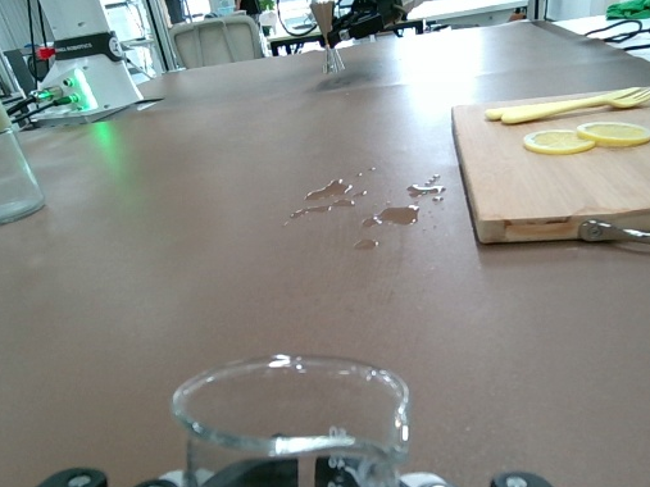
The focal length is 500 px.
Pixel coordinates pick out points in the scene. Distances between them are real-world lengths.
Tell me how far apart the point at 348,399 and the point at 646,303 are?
6.49 inches

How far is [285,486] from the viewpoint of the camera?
10.6 cm

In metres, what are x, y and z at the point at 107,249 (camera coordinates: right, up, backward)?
(-0.179, -0.005, -0.415)

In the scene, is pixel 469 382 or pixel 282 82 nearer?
pixel 469 382

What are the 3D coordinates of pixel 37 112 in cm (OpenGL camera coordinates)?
(-54.0, 24.7, -96.3)

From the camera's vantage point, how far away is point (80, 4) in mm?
979

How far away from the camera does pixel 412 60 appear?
1.119m

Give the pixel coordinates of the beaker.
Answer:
(291, 451)

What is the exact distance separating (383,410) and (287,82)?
1003 mm

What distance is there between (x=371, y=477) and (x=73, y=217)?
0.485 metres

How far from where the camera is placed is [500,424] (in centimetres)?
18.9

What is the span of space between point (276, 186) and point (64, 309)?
0.225 metres

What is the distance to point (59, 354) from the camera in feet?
0.935

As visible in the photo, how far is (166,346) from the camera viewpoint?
27.4cm

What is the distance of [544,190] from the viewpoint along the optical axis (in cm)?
34.0

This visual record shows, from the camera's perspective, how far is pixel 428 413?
0.200 meters

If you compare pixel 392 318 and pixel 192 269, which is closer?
pixel 392 318

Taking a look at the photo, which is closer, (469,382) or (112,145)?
(469,382)
